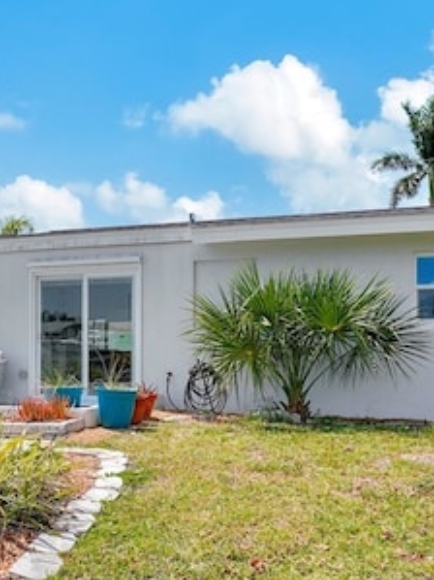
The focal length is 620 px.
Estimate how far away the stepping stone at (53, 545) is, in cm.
411.1
